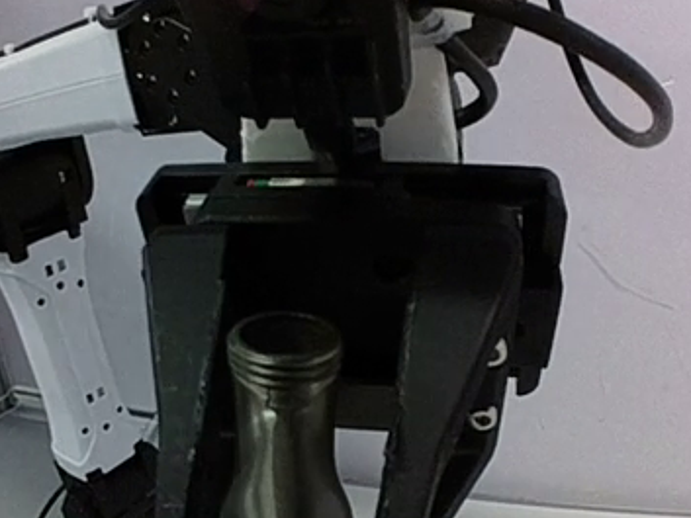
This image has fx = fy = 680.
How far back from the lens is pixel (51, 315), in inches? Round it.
18 in.
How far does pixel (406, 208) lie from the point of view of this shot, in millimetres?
145 mm.
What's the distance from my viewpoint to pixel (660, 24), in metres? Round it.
0.49 m.
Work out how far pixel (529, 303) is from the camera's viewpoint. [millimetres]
169 mm.
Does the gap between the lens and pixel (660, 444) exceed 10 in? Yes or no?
Yes.
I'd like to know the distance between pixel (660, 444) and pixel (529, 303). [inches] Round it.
24 in.
